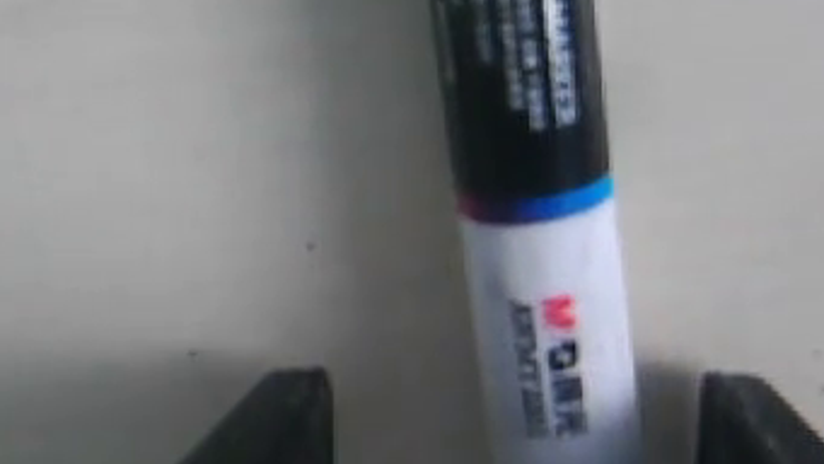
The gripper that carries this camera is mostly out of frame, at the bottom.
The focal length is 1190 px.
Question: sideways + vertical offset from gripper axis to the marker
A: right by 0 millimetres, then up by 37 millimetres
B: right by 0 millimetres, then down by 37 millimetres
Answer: A

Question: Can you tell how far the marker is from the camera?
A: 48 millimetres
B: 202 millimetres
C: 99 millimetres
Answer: C

